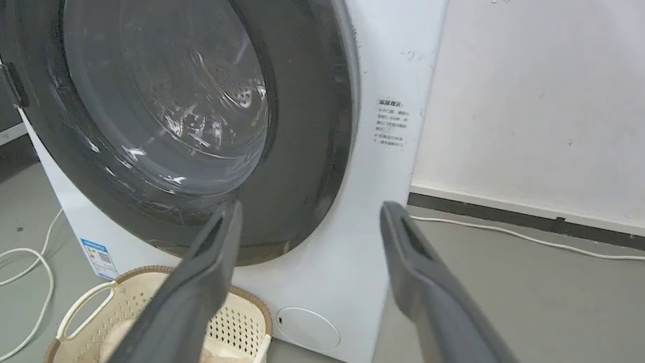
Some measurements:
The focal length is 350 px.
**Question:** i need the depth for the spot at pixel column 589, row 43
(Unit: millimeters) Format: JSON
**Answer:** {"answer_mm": 704}

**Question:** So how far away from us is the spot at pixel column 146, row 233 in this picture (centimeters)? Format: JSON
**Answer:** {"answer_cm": 49.4}

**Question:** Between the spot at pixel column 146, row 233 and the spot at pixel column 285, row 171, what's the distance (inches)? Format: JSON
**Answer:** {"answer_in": 10.6}

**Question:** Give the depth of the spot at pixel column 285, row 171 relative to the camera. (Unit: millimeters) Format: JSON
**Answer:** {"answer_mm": 368}

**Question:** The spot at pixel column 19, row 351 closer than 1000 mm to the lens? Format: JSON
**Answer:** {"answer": true}

